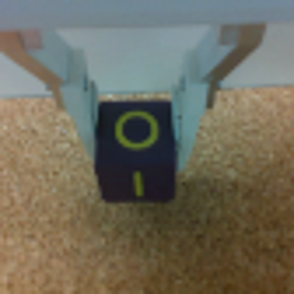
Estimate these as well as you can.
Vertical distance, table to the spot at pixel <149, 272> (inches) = 0.0
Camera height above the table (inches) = 7.3
